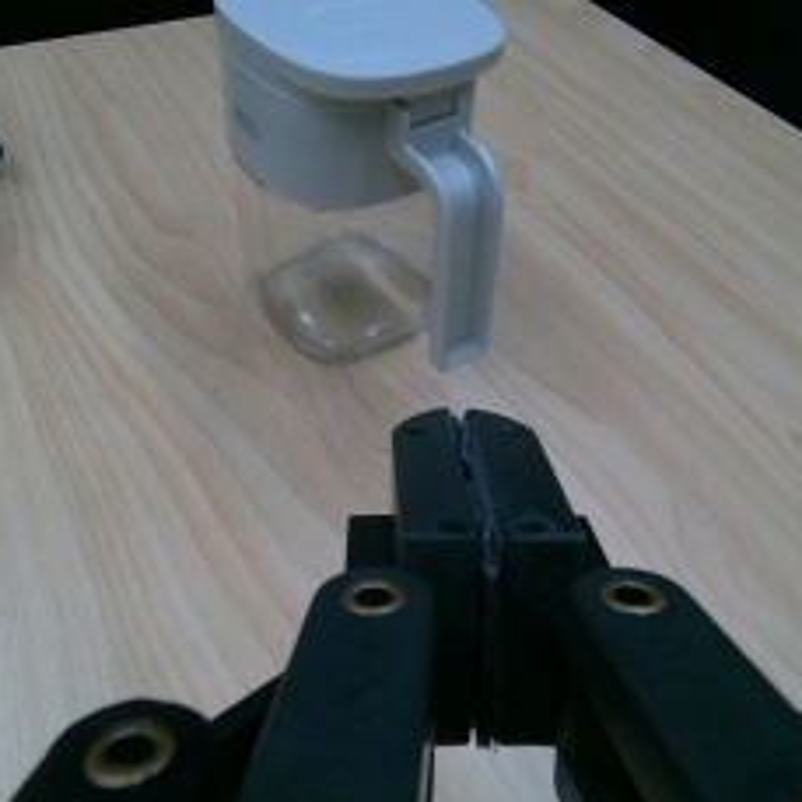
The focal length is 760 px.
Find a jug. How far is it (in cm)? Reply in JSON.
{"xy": [393, 236], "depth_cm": 33.5}
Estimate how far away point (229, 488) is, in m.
0.252
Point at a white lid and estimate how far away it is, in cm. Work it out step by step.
Position in the image: (351, 47)
Opposite edges: (250, 50), (499, 50)
Span in the image = 499 - 250 = 249 px
Physical span ≈ 7.0 cm
Depth = focal length · physical span / span in the image = 760 · 7.0 / 249 = 21.4 cm
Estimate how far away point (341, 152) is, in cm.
22.3
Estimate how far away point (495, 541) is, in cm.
8.1
